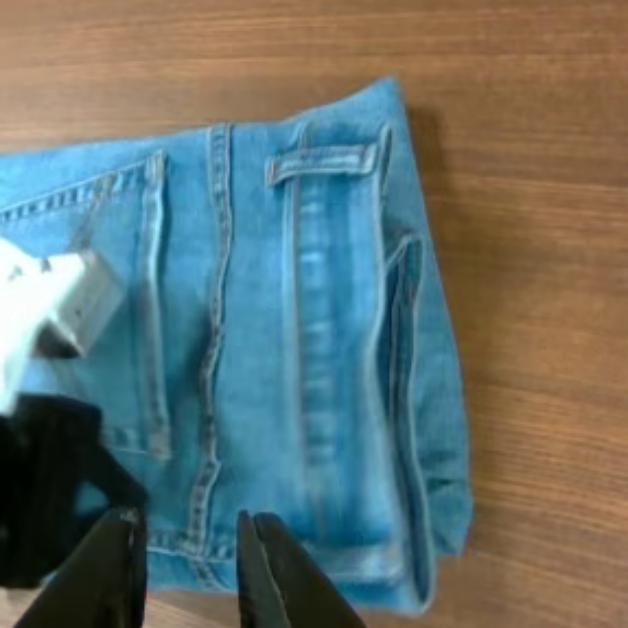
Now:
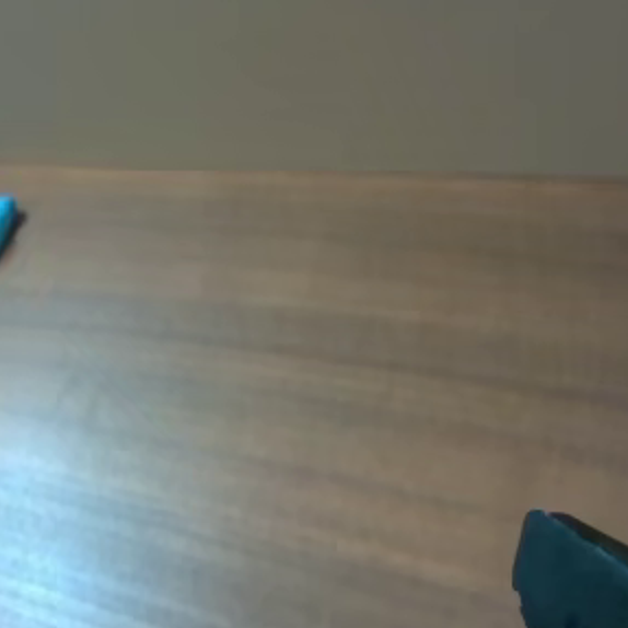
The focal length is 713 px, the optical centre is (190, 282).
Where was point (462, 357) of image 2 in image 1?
[514, 134]
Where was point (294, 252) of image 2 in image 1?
out of view
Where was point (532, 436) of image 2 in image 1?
out of view
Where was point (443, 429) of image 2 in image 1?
[486, 261]
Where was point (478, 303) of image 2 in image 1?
[537, 33]
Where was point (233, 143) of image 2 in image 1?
out of view
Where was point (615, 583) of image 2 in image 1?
on the gripper
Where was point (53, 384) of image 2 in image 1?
out of view
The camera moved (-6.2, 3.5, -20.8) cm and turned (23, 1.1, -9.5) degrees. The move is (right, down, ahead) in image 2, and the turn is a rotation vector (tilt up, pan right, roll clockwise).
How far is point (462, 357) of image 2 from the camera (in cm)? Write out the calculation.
Match in image 1: (514, 134)
Lens distortion: small
Corrected for the turn = (514, 134) rotated by (-23, -1.1, 9.5) degrees = (498, 478)
Disparity in y = 478 - 357 = 121 px
Pixels from centre = 478 - 282 = 196 px
Depth = (focal length * move down - pixels from centre * move ahead) / disparity = (713 * 3.5 - 196 * (-20.8)) / 121 = (2495.5 - (-4076.8)) / 121 = 6572.3 / 121 = 54.3 cm
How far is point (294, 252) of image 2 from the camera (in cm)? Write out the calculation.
Match in image 1: out of view, so can't triangulate
Depth ≈ 67.2 cm
